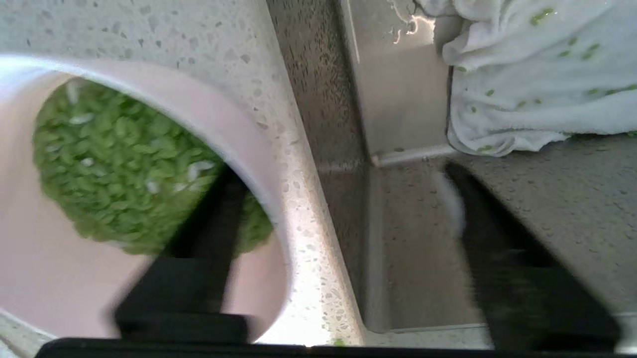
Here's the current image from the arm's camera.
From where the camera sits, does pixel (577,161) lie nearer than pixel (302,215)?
No.
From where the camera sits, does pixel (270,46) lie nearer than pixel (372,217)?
Yes.
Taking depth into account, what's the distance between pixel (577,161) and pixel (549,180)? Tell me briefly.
Straight line: 35 millimetres.
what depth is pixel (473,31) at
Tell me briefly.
Roughly 252 millimetres from the viewpoint.
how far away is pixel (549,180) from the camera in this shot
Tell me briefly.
272 millimetres, roughly.
